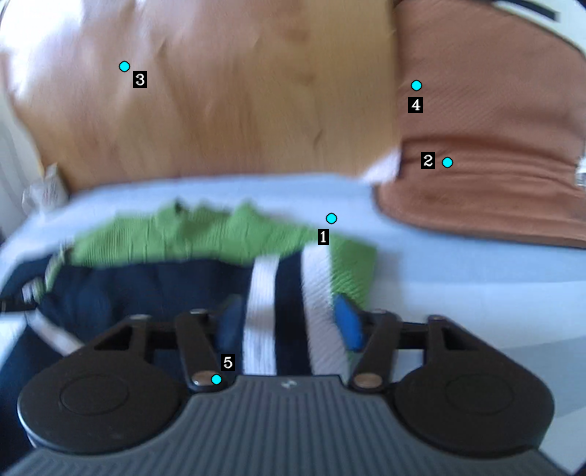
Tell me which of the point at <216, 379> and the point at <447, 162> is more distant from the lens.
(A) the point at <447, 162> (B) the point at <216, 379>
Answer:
(A) the point at <447, 162>
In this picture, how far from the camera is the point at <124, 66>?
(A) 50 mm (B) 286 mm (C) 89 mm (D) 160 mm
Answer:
(B) 286 mm
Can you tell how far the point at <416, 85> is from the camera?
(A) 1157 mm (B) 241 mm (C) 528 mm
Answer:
(B) 241 mm
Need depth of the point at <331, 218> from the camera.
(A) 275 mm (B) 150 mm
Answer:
(A) 275 mm
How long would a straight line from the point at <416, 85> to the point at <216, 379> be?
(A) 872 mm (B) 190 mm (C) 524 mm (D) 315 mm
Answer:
(D) 315 mm
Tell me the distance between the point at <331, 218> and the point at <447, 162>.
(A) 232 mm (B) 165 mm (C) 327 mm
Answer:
(B) 165 mm
